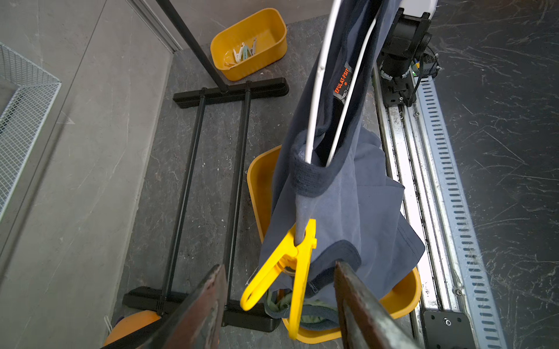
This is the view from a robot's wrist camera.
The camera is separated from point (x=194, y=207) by 543 mm.
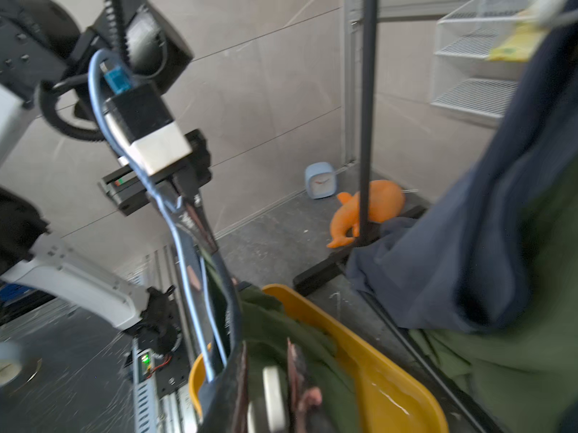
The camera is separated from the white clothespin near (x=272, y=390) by 70 mm.
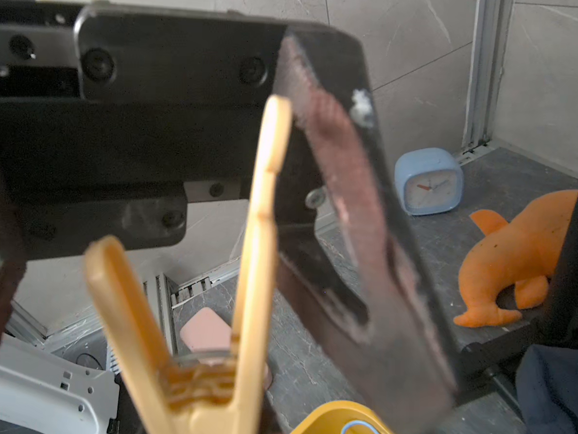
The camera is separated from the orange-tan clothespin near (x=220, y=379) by 64 mm.
